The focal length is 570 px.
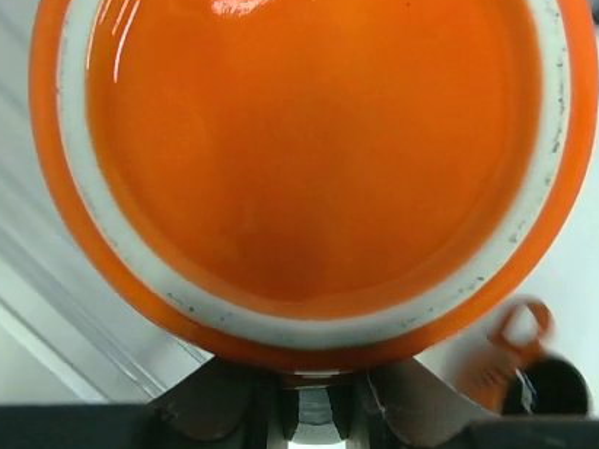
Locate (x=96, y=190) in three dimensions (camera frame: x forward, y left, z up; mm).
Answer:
(86, 30, 5)

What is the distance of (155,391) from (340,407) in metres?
0.241

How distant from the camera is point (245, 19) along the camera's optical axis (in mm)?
90

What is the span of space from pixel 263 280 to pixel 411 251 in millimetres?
25

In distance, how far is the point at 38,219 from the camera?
31.1cm

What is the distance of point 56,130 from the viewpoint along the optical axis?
0.280ft

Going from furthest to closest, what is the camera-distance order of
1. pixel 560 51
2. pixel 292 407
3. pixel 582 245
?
1. pixel 582 245
2. pixel 292 407
3. pixel 560 51

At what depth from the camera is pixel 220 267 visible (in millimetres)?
93

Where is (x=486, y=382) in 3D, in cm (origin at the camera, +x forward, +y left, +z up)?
(35.9, -12.0, -10.1)

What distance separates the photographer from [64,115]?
85 mm

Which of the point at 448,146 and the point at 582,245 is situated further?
the point at 582,245

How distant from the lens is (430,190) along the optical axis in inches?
3.56

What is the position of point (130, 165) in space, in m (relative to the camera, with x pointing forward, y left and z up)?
(0.092, 0.027, 0.009)

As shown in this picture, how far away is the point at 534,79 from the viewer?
8.1cm

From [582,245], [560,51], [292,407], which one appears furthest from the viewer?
[582,245]

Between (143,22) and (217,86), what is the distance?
0.048 ft

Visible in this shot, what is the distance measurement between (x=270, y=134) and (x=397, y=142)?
2.0 cm

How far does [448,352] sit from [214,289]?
32.0cm

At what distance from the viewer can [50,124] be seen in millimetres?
85

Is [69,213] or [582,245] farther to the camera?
[582,245]

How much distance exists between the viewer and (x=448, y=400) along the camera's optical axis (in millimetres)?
79
